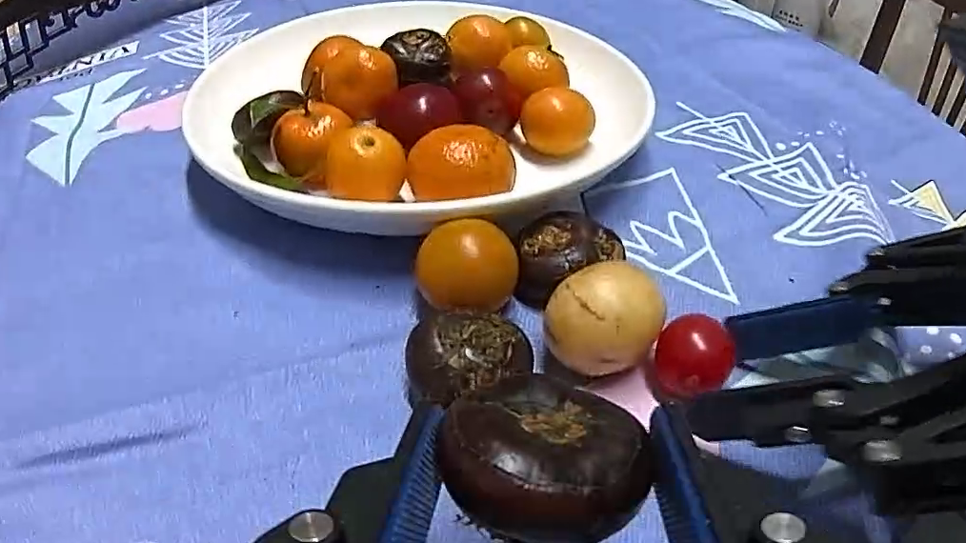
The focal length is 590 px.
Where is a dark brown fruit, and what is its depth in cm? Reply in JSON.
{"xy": [545, 473], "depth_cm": 9.5}
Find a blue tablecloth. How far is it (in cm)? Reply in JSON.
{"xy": [78, 311], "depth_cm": 19.3}
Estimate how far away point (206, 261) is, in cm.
22.4
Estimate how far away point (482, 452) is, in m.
0.098
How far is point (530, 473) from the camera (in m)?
0.095
